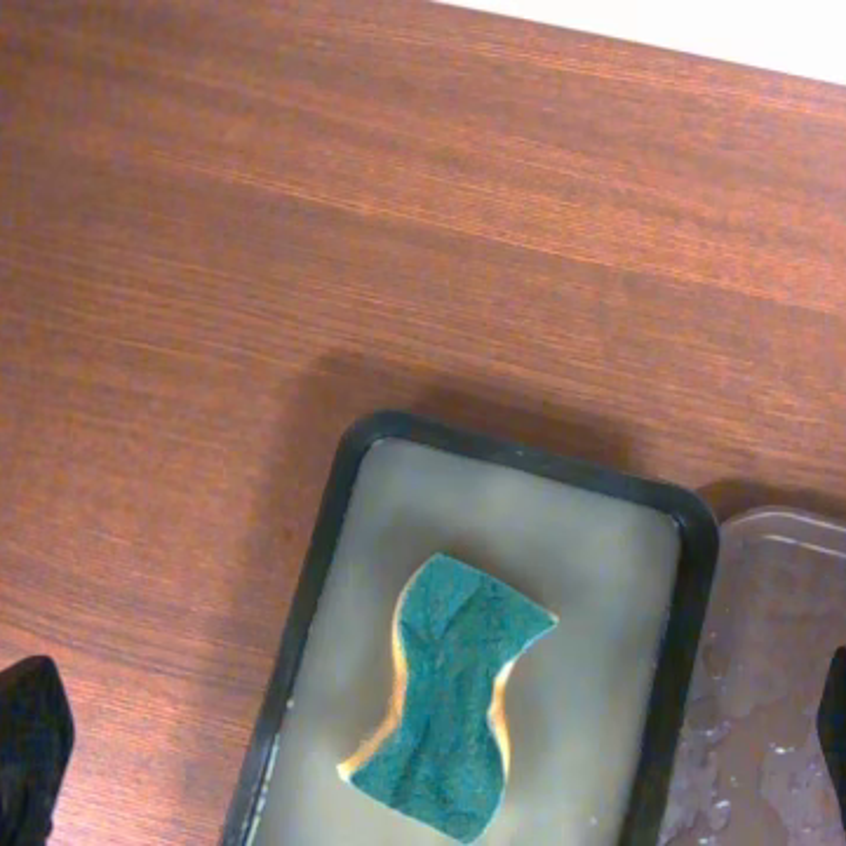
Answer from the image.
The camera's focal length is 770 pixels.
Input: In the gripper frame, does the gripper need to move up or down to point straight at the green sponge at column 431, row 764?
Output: down
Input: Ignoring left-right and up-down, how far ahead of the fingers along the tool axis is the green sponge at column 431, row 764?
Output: about 6.8 in
